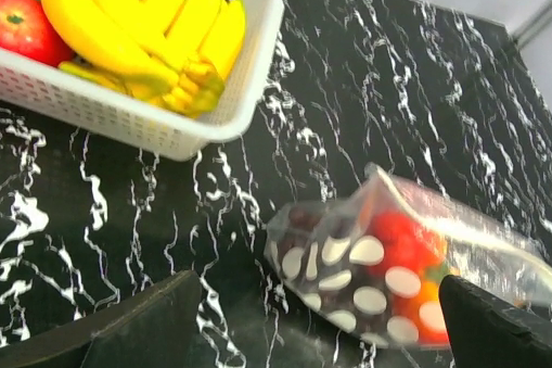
### Is the red fruit at (13, 22) less than 200 millimeters from the gripper's fingertips? Answer yes or no.
no

